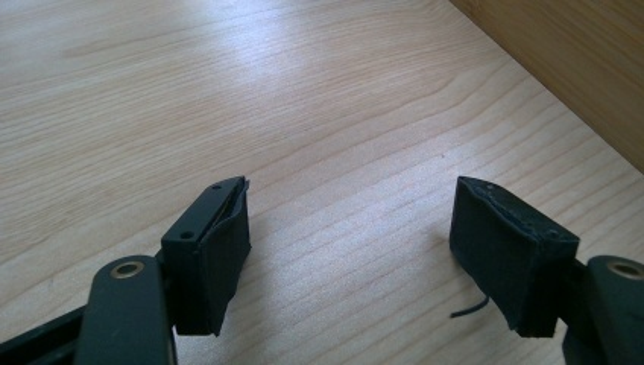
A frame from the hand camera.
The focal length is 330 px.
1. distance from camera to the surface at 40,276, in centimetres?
10.3 cm
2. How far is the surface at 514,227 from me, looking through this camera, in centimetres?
6.8 cm
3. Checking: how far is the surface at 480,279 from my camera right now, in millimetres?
79 mm
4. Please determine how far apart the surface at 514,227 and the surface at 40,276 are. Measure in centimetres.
13.4 cm
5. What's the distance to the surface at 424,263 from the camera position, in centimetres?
10.4 cm
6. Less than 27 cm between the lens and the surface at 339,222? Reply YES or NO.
YES
